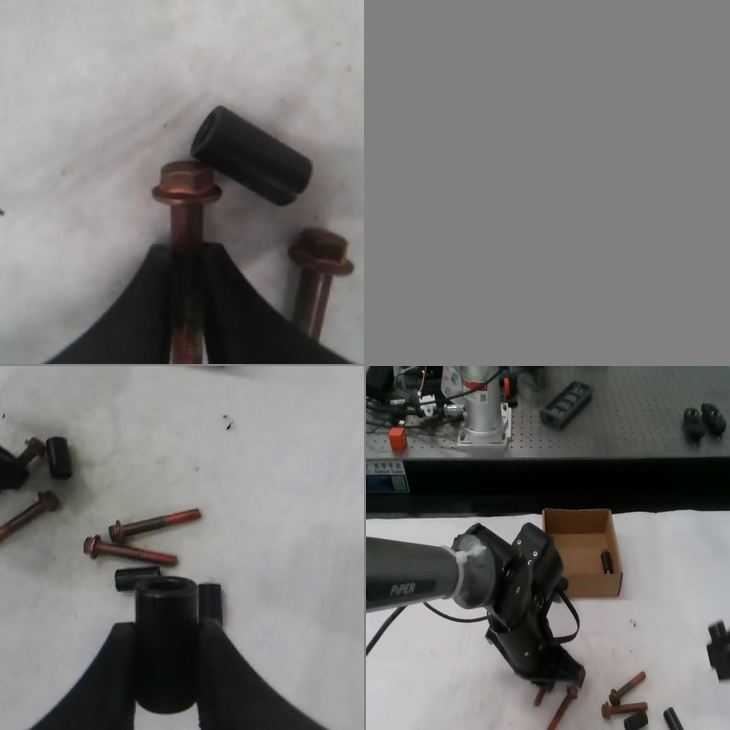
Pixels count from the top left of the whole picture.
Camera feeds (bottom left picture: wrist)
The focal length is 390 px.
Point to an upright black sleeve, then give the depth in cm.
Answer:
[165, 596], 10.3 cm

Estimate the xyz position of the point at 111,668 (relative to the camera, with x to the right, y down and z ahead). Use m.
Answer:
(-0.016, 0.027, 0.089)

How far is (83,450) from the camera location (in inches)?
13.05

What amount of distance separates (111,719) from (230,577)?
23.3 centimetres

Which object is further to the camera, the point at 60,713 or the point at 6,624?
the point at 6,624

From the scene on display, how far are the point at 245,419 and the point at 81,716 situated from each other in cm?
29.4

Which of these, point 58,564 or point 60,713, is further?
point 58,564

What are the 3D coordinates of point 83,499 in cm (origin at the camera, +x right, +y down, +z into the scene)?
(-8.2, -4.0, 32.3)

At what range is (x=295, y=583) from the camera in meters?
0.295

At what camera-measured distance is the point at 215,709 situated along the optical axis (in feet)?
0.276

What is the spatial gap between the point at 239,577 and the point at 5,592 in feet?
0.612

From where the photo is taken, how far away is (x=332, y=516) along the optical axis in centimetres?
30.1

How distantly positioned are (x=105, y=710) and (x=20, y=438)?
320mm

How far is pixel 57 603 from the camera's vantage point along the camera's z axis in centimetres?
30.9

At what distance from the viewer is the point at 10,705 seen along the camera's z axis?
11.71 inches

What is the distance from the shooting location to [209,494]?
0.314 meters

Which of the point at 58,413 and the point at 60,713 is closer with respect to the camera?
the point at 60,713

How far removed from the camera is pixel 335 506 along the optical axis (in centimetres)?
30.2
